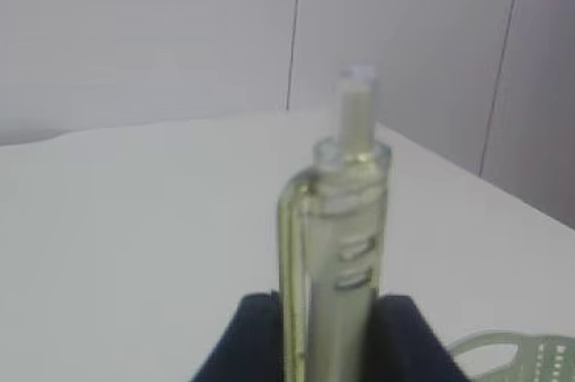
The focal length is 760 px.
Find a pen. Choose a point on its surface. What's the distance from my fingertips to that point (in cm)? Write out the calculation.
Where the fingertips would meet: pixel (327, 351), depth ≈ 12.0 cm
Pen: pixel (338, 271), depth ≈ 10.6 cm
Ahead = object depth - fingertip depth = 10.6 - 12.0 = -1.4 cm
Right of the fingertips ≈ 0.1 cm
Down from the fingertips ≈ -1.5 cm
Total distance = √(ahead² + right² + down²) = √((-1.4)² + 0.1² + (-1.5)²) = 2.1 cm
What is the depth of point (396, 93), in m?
1.127
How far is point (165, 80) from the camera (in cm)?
93.4
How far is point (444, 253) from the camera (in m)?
0.702
